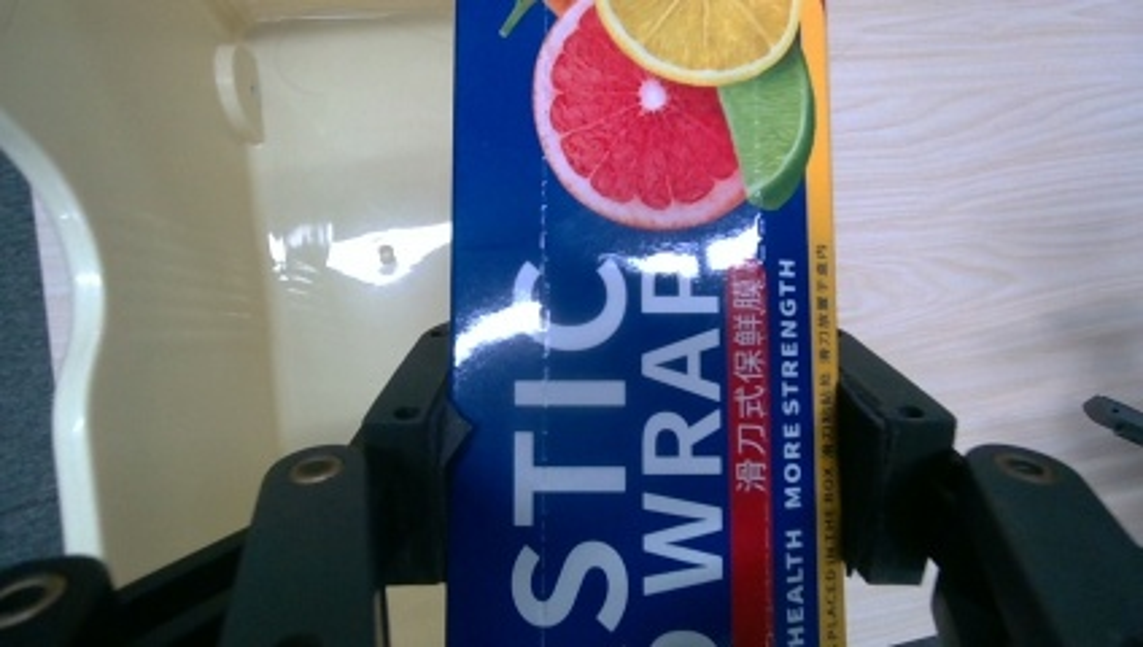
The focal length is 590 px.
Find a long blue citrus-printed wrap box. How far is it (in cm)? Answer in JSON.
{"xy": [645, 529], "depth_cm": 7.7}
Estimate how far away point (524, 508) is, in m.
0.077
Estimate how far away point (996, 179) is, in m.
0.419
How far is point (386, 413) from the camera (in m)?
0.072
